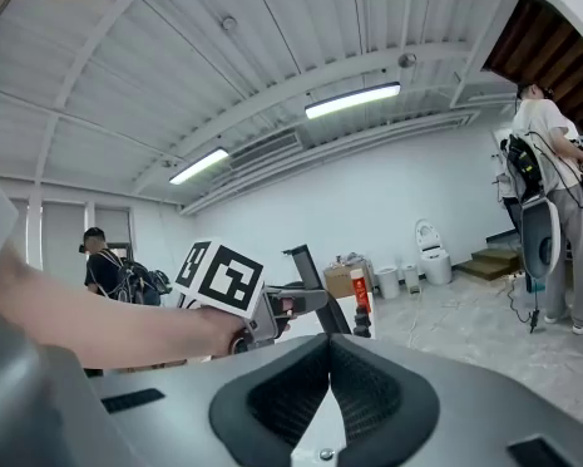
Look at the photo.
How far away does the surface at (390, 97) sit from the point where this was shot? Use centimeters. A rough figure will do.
About 347 cm from the camera.
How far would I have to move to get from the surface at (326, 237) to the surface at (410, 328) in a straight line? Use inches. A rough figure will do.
127 in or so.
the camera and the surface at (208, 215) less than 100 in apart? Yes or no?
no
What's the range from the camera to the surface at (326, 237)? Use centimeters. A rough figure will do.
The camera is 506 cm from the surface at (326, 237).
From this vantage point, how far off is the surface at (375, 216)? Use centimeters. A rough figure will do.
Somewhere near 461 cm.
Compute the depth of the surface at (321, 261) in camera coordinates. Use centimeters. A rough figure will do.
About 508 cm from the camera.
